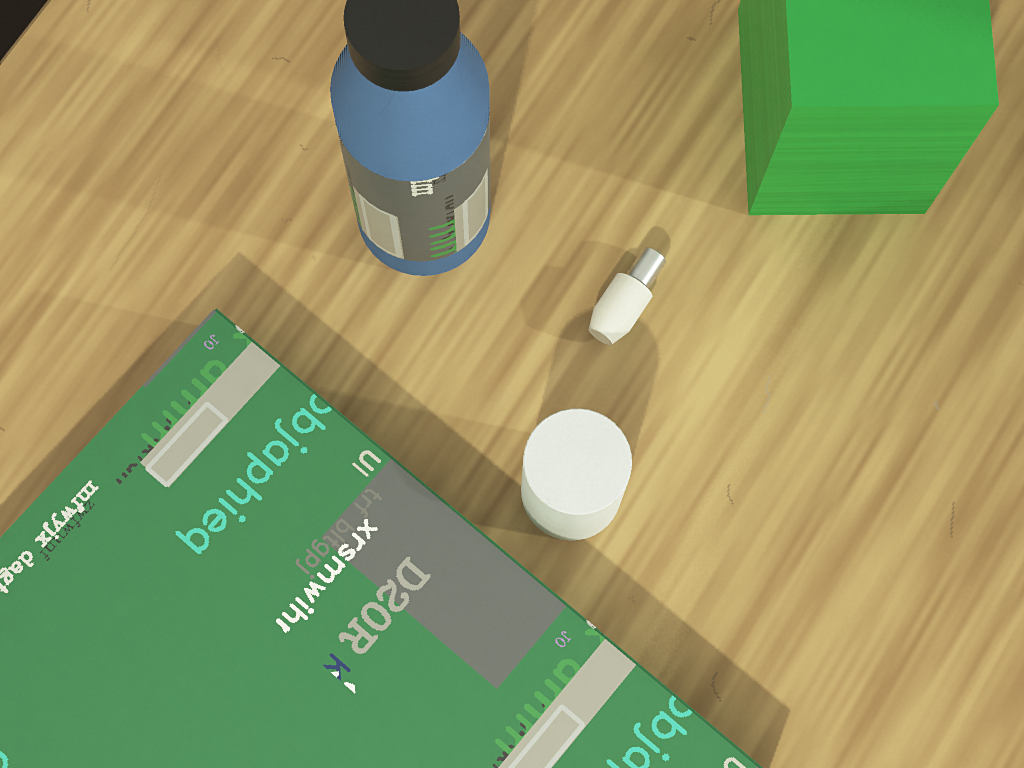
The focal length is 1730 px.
Operator: Looking at this photo, what's the depth of the block located at (861, 101)? Tell me briefly.
Robot: Somewhere near 49.9 centimeters.
Operator: What's the depth to the plug located at (626, 297)? Tell me briefly.
Robot: The depth is 56.2 centimeters.
Operator: Where along the depth axis is the bottle located at (414, 132), counting from the camera? Tell me briefly.
Robot: 47.2 centimeters or so.
Operator: How far is it from point (619, 47) over to the cylinder located at (575, 473)? Tell me briefly.
Robot: Best guess: 16.8 centimeters.
Operator: Give me the depth of the cylinder located at (575, 473). Tell me briefly.
Robot: Depth: 51.5 centimeters.
Operator: Point (376, 375) is how far from the camera? Tell me briefly.
Robot: Its depth is about 56.9 centimeters.
